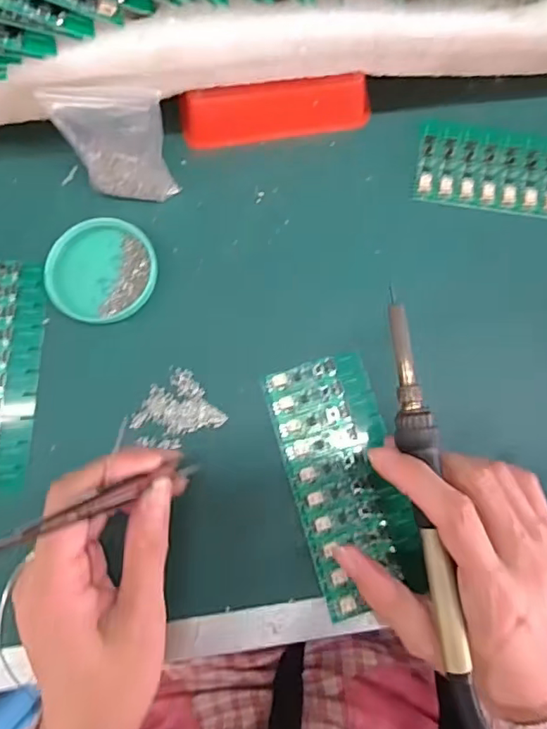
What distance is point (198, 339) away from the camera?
33.7 cm

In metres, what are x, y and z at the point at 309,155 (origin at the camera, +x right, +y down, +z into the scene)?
(0.025, -0.146, 0.359)

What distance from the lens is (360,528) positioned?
1.040ft

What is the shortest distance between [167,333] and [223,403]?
56mm

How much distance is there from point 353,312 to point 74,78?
0.214 m

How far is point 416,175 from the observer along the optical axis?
35.1cm

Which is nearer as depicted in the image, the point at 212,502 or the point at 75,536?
the point at 75,536

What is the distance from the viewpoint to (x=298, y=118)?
340 millimetres

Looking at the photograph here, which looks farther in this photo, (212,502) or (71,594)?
(212,502)

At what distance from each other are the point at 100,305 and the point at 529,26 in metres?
0.305

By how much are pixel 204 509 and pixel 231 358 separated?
89 millimetres

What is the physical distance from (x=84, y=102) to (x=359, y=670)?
1.455ft

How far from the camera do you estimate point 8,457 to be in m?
0.326

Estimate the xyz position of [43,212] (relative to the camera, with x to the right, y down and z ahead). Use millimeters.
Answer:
(-154, -103, 352)

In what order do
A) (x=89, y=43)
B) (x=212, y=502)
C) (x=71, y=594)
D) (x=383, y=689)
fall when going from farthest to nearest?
(x=383, y=689) > (x=212, y=502) > (x=89, y=43) > (x=71, y=594)

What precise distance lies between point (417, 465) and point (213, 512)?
0.128 metres

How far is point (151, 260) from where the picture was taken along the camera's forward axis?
338 mm

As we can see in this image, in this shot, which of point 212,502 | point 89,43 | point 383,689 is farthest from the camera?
point 383,689

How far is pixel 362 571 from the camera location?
10.97 inches

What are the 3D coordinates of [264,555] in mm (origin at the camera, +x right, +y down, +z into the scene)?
(-5, 106, 318)

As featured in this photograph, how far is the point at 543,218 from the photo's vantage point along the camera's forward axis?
34.7 centimetres

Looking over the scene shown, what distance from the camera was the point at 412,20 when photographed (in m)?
0.271

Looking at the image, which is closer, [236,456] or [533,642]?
[533,642]
